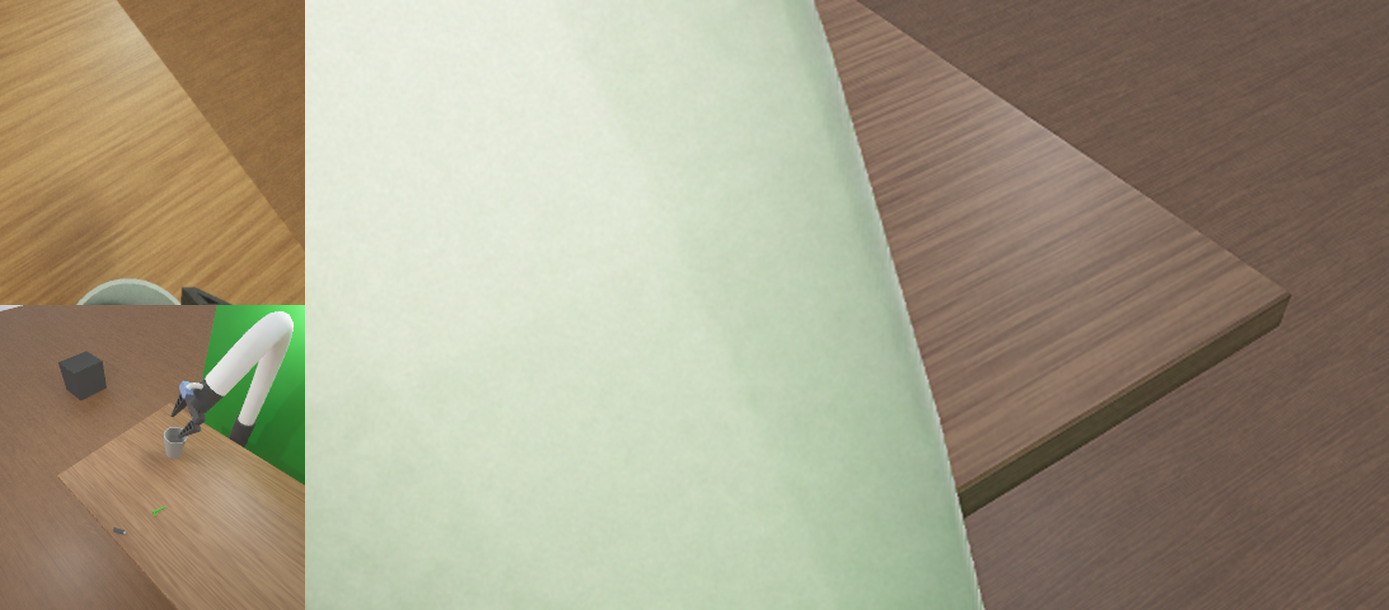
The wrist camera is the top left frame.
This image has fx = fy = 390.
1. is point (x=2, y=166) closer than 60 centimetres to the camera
Yes
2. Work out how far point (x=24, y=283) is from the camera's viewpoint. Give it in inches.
Roughly 12.6 inches.
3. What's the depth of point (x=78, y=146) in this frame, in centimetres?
Looks like 38.8 centimetres.
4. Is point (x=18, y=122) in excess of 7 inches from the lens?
Yes
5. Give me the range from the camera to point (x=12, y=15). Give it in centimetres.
Around 41.8 centimetres.
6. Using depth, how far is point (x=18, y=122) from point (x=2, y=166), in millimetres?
The distance is about 49 millimetres.
